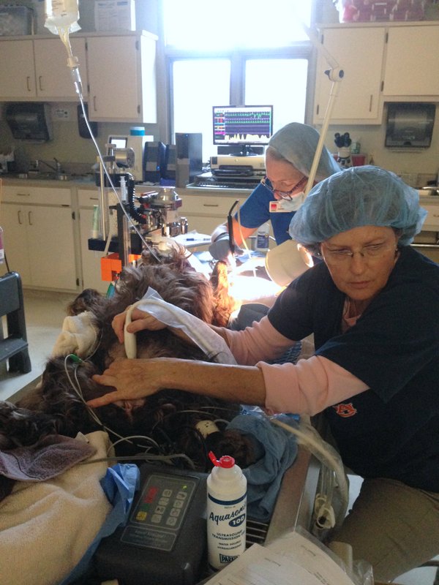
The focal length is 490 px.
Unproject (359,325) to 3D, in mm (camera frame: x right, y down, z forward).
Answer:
(291, 68, 1021)

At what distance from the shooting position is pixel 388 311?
1.00 m

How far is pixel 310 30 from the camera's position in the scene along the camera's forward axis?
1454 mm

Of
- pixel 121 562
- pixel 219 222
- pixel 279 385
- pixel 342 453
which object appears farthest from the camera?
pixel 219 222

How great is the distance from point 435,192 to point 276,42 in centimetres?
182

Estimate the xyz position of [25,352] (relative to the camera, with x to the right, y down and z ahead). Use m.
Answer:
(-1.18, 0.36, 3.00)

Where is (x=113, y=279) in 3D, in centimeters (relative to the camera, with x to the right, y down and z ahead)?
(-38, -5, 178)

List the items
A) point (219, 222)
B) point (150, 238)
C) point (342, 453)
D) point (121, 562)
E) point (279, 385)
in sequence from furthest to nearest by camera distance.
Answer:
1. point (219, 222)
2. point (150, 238)
3. point (342, 453)
4. point (279, 385)
5. point (121, 562)

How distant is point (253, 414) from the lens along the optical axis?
106 centimetres

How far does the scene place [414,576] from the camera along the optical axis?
1.69 metres

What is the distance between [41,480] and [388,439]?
0.75 m

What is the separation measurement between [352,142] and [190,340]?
133 inches

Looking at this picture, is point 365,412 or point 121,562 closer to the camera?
point 121,562

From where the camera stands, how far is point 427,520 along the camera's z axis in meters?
1.12

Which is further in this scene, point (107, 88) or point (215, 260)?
point (107, 88)

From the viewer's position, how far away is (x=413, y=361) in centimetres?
99

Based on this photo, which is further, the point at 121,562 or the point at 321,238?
the point at 321,238

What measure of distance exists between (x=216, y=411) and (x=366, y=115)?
330 cm

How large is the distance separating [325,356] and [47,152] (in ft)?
14.6

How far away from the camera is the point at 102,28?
13.3ft

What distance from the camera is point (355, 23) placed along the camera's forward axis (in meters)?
3.55

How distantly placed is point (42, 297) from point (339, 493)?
3757 mm

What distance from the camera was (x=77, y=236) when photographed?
4.17 meters
